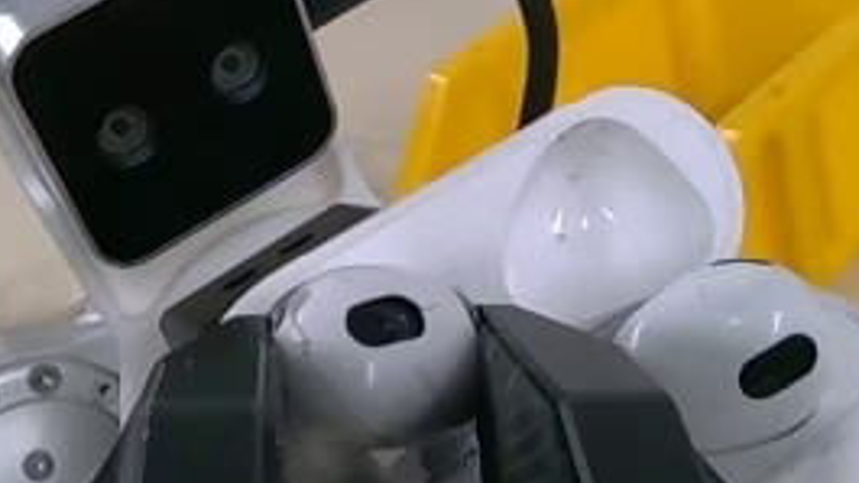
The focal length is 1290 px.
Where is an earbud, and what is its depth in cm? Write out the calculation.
Position in the image: (734, 338)
Endpoints: (689, 275), (799, 427)
Span in pixels = sqrt((799 - 689)^2 + (427 - 275)^2) = 188 px
Physical span ≈ 1.6 cm
Depth = focal length * physical span / span in pixels = 1290 * 1.6 / 188 = 11.0 cm
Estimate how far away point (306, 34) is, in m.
0.182
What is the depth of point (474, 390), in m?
0.099
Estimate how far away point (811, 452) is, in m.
0.109
